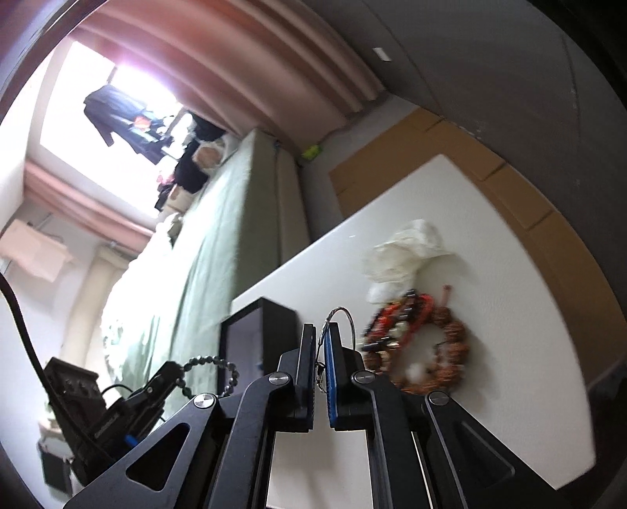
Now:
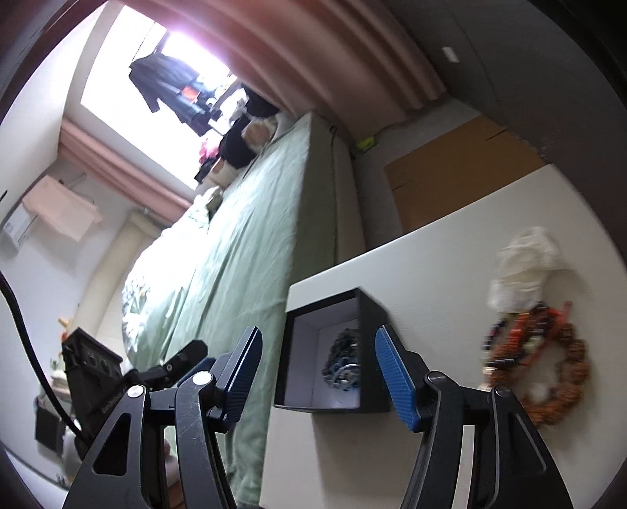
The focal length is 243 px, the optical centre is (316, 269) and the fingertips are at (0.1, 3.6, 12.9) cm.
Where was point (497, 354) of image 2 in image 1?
[367, 339]
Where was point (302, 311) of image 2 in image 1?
[231, 321]
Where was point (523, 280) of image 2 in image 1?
[396, 272]
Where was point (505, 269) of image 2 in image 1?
[377, 265]
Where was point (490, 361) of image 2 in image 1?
[361, 346]
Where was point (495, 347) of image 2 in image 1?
[369, 334]
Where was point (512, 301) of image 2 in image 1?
[384, 292]
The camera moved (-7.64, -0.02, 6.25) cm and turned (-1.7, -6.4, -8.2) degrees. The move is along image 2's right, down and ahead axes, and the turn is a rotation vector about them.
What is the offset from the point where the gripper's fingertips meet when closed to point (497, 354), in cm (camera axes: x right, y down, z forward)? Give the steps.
Match in image 1: (367, 339)
Lens distortion: too large to triangulate
Depth by eye: about 13.4 cm
Right of the camera: about 13.4 cm
Down from the camera: about 6.3 cm
From the fingertips = (right, down, depth) - fingertips = (13.4, 6.3, 13.4) - (0.1, 3.6, 12.9) = (13.3, 2.7, 0.5) cm
Would closing now pinch that exact spot? no
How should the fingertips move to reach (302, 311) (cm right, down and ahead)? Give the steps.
Match in image 1: (231, 321)
Lens distortion: too large to triangulate
Depth by eye: about 27.9 cm
Right of the camera = (x - centre x) * depth / focal length = (302 - 316) * 27.9 / 243 = -1.6 cm
Down from the camera = (y - centre y) * depth / focal length = (311 - 269) * 27.9 / 243 = 4.8 cm
From the fingertips = (right, down, depth) - fingertips = (-1.6, 4.8, 27.9) - (0.1, 3.6, 12.9) = (-1.7, 1.2, 15.0) cm
Would closing now pinch that exact spot? no
